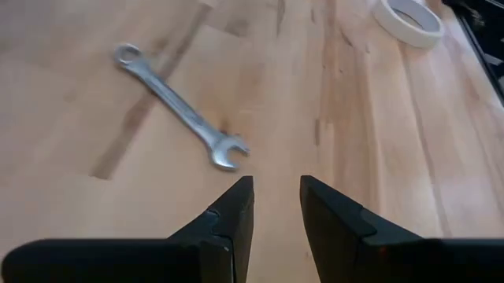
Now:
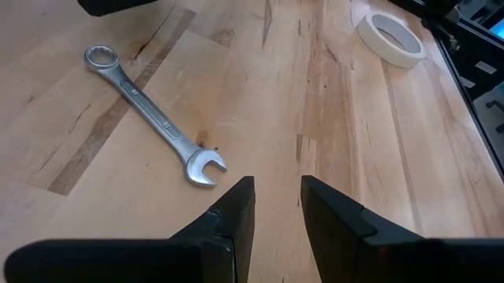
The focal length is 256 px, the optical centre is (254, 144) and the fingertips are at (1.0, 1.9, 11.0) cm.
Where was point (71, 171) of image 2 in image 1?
[111, 160]
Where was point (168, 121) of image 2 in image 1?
[193, 111]
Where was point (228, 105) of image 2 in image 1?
[247, 94]
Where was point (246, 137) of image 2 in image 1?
[266, 124]
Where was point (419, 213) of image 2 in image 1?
[440, 193]
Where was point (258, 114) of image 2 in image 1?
[276, 101]
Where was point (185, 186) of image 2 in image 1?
[212, 170]
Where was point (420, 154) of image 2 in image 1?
[441, 135]
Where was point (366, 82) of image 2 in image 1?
[383, 65]
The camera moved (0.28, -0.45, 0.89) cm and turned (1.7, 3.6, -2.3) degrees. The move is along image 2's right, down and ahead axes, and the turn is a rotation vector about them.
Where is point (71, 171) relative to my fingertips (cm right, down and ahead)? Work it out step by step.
In image 1: (111, 160)
Lens distortion: small
With the camera's turn undone = (111, 160) rotated by (-1.7, -3.6, 2.3) degrees = (88, 162)
Shift in x = 88 - 71 = 17 px
Pixels from centre = 88 - 254 = -166 px
Depth = (focal length * move right - pixels from centre * move ahead) / shift = (256 * 0.28 - (-166) * 0.89) / 17 = (71.68 - (-147.74)) / 17 = 219.42 / 17 = 12.9 cm
Right of the camera = (x - centre x) * depth / focal length = (71 - 254) * 12.9 / 256 = -9.2 cm
Down from the camera = (y - centre y) * depth / focal length = (171 - 144) * 12.9 / 256 = 1.4 cm
Offset = (right, down, depth) - fingertips = (-9.2, 1.4, 12.9) - (1.0, 1.9, 11.0) = (-10.2, -0.5, 1.9) cm
Is that point where the fingertips would close? no
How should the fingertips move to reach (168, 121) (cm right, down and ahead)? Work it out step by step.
In image 1: (193, 111)
Lens distortion: small
With the camera's turn undone = (193, 111) rotated by (-1.7, -3.6, 2.3) degrees = (177, 115)
Shift in x = 177 - 168 = 9 px, too small to triangulate
Depth ~ 16.5 cm
Right of the camera = (x - centre x) * depth / focal length = (168 - 254) * 16.5 / 256 = -5.5 cm
Down from the camera = (y - centre y) * depth / focal length = (121 - 144) * 16.5 / 256 = -1.5 cm
Offset = (right, down, depth) - fingertips = (-5.5, -1.5, 16.5) - (1.0, 1.9, 11.0) = (-6.5, -3.4, 5.5) cm
Is that point where the fingertips would close? no
